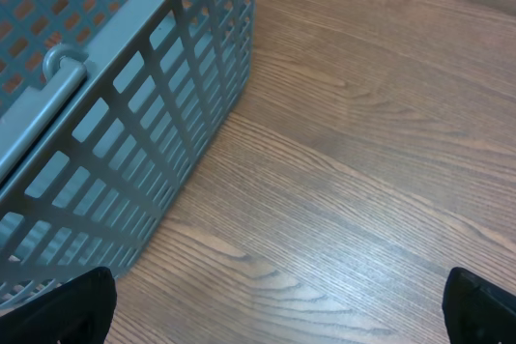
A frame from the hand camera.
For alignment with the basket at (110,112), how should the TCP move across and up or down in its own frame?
left: 3.7 inches, up: 1.0 inches

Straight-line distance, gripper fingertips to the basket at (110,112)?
5.7 inches

